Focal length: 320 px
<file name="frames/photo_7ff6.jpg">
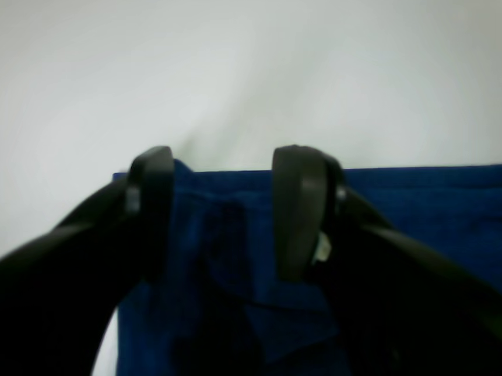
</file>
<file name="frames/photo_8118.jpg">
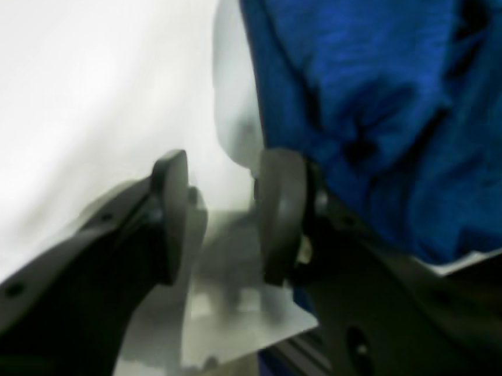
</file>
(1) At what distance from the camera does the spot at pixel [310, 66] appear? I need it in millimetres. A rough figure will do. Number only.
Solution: 129
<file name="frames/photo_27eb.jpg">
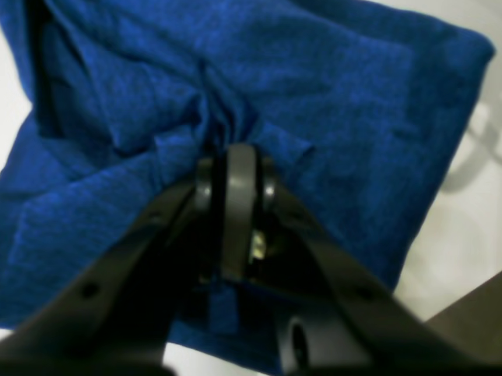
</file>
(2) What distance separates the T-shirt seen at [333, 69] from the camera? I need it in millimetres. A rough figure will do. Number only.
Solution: 143
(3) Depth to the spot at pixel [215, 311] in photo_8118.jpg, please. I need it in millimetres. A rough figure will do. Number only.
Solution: 165
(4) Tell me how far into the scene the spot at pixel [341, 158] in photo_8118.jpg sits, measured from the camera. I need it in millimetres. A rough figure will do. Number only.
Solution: 149
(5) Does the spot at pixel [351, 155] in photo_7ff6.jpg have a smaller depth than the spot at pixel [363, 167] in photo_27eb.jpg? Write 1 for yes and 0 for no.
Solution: 0
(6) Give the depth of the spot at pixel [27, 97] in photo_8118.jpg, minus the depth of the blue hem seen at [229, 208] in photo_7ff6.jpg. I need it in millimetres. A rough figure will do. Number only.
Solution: -39
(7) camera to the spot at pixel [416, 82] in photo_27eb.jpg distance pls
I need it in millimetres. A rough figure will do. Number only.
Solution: 149
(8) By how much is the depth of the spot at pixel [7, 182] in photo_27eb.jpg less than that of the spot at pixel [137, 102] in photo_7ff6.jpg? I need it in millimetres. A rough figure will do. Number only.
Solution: 39
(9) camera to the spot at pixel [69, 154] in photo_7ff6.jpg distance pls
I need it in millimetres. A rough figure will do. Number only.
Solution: 153
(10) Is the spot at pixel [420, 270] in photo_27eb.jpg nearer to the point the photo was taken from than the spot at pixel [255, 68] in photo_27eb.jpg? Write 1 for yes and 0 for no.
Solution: 0
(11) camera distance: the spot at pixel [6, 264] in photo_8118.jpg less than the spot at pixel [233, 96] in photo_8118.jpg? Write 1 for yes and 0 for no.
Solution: 1
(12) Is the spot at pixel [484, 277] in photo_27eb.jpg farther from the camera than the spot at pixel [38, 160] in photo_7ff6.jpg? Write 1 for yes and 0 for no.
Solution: 1
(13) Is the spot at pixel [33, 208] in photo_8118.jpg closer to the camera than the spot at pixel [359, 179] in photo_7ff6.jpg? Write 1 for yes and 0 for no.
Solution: 1
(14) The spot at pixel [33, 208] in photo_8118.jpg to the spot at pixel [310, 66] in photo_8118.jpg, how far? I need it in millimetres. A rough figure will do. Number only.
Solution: 127
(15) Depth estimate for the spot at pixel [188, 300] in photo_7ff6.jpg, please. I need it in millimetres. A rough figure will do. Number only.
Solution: 153
